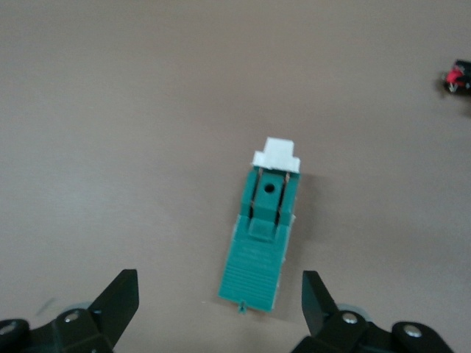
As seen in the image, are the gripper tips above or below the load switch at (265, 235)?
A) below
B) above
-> A
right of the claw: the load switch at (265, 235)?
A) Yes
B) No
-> A
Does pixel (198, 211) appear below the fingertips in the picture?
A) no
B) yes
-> A
